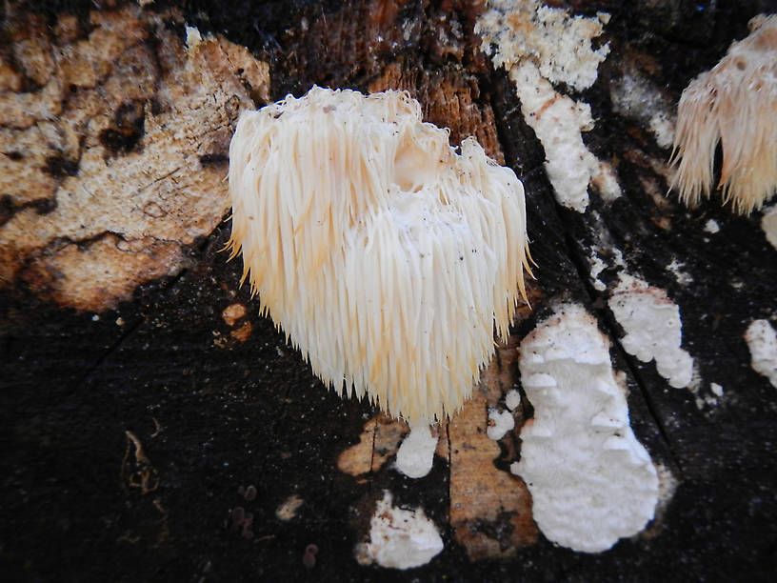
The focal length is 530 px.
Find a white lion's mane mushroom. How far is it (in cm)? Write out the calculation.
Position in the image: (378, 244)
Edge pixels: (275, 104), (475, 381)
Size in pixels = √((475 - 275)² + (381 - 104)²) = 342 px
Actual size ≈ 8.8 cm
Depth = focal length · actual size / size in pixels = 530 · 8.8 / 342 = 13.6 cm
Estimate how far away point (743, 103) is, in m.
0.138
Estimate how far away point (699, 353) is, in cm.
17.1
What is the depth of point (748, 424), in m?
0.175
